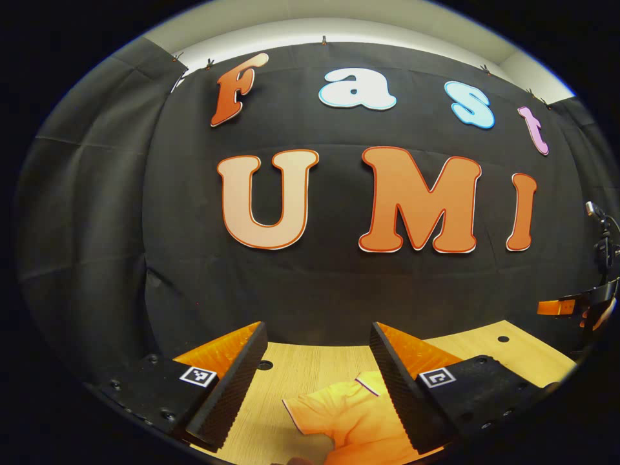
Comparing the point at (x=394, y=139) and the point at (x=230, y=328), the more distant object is the point at (x=230, y=328).
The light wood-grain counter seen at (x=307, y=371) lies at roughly 47.2 cm from the camera.
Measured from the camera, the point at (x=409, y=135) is 47.4 cm away.
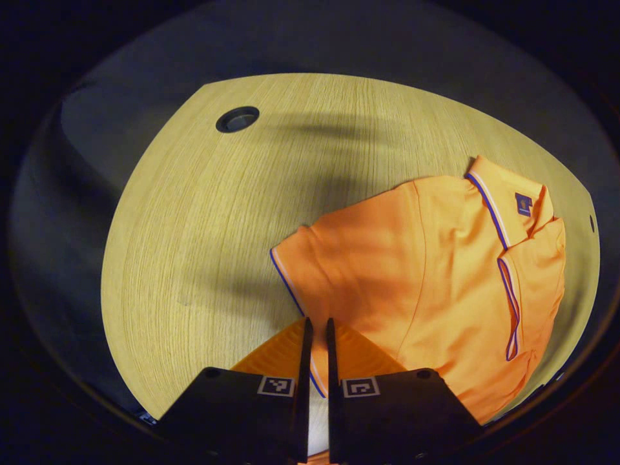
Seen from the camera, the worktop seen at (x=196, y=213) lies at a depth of 18.4 cm.
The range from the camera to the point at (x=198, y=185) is 19.4 cm.
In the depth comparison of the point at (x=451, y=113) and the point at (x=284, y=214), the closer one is the point at (x=284, y=214).
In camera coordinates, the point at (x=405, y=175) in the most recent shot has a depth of 18.1 cm.
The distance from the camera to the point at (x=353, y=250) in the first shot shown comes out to 56.4 cm.
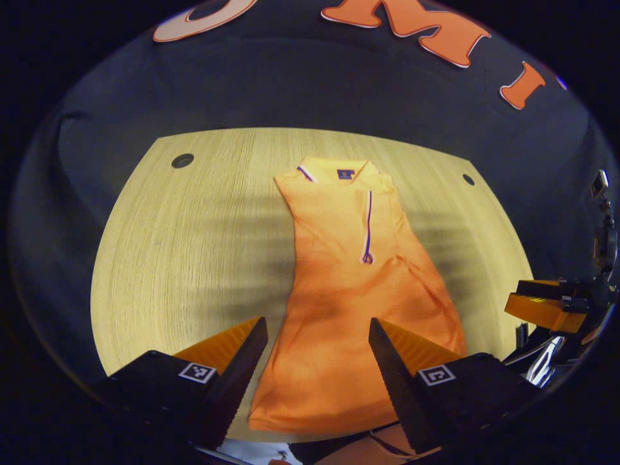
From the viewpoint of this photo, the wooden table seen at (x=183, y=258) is 29.0 cm away.
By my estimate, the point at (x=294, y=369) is 21.8 cm from the camera.
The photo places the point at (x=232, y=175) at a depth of 40.5 cm.
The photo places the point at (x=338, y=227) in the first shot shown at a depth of 56.4 cm.
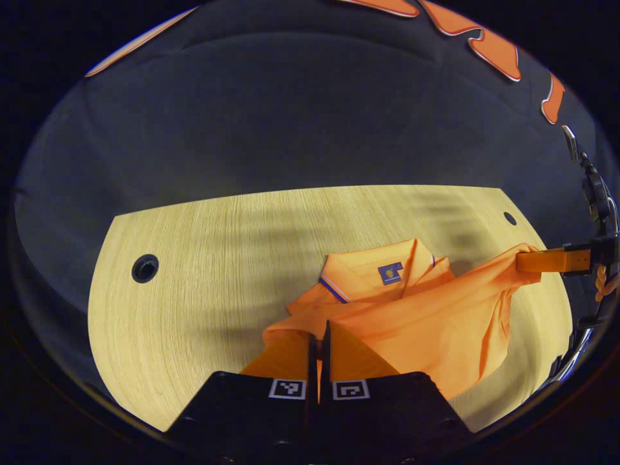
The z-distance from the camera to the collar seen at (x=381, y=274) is 27.5 cm.
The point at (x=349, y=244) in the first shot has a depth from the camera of 56.4 cm.
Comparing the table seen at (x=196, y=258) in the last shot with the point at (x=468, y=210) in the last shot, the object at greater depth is the point at (x=468, y=210) in the last shot.
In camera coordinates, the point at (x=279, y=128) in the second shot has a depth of 21.0 cm.
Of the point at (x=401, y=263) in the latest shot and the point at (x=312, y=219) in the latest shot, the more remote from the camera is the point at (x=312, y=219) in the latest shot.
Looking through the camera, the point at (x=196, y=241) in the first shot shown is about 62.0 cm away.
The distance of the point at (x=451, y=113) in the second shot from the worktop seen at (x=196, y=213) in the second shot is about 37.8 cm.
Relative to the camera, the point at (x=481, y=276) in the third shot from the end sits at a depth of 13.9 cm.
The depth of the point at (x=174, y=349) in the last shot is 18.2 cm.
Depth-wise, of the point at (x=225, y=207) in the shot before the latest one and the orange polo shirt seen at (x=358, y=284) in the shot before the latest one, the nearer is the orange polo shirt seen at (x=358, y=284) in the shot before the latest one.
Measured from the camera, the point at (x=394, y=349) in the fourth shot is 19.2 cm away.
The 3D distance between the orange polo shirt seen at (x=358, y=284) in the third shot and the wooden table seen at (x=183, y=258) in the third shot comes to 28.3 cm.
